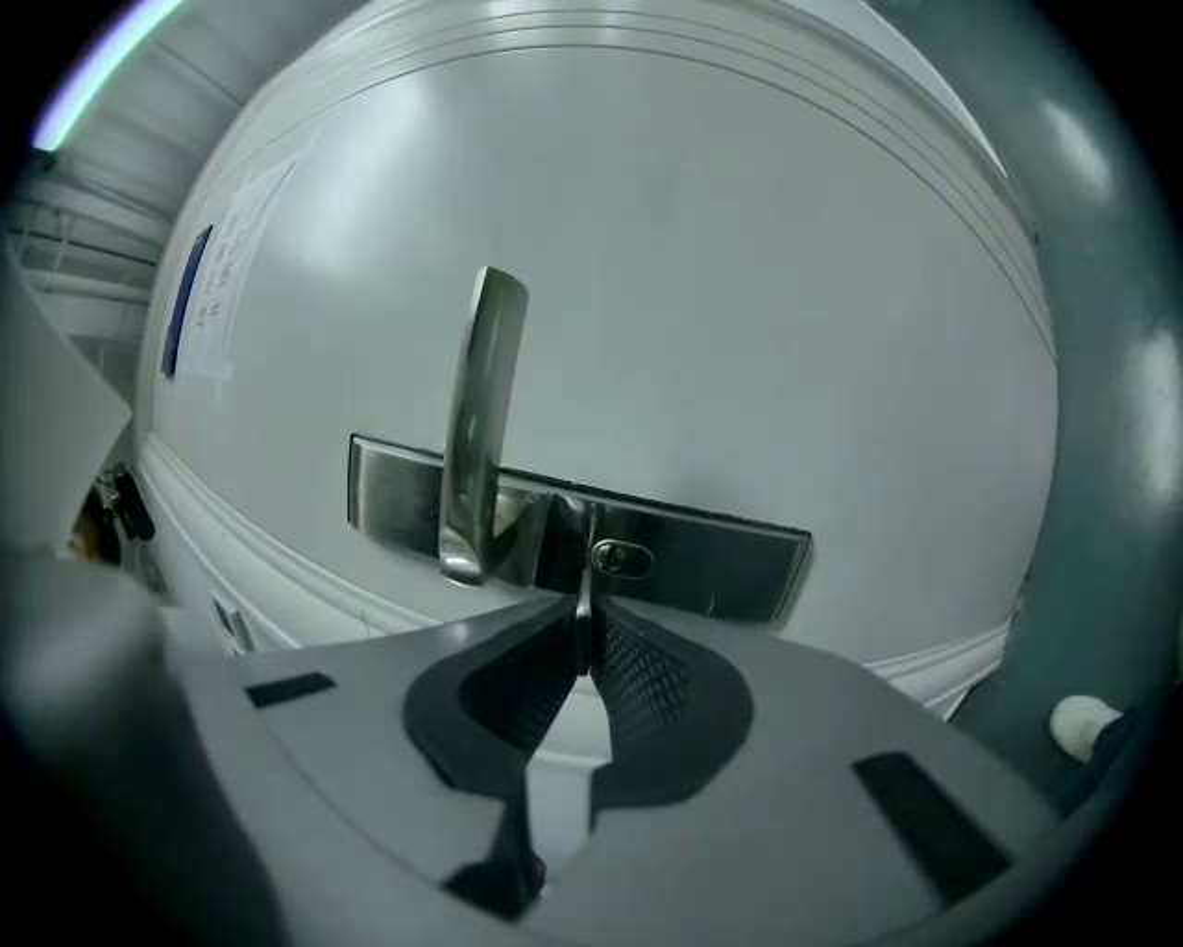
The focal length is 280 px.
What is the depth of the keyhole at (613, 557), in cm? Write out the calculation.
True size ≈ 3.7 cm
Endpoints: (591, 553), (651, 565)
Size in the image = √((651 - 591)² + (565 - 553)²) = 61 px
Distance = focal length × true size / size in the image = 280 × 3.7 / 61 = 17.0 cm
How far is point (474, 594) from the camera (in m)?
0.178
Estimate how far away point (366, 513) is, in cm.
16.1
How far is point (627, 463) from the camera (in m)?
0.166
